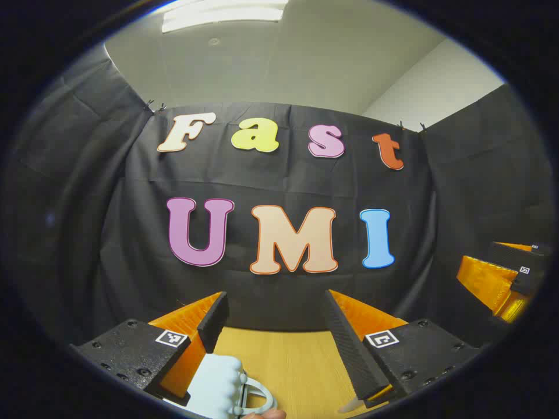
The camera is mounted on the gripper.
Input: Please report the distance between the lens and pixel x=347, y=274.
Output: 0.67 meters
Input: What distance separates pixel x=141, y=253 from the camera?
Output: 0.64 meters
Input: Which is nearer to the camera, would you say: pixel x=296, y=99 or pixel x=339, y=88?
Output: Pixel x=339, y=88
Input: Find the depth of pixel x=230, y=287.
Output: 0.64 meters
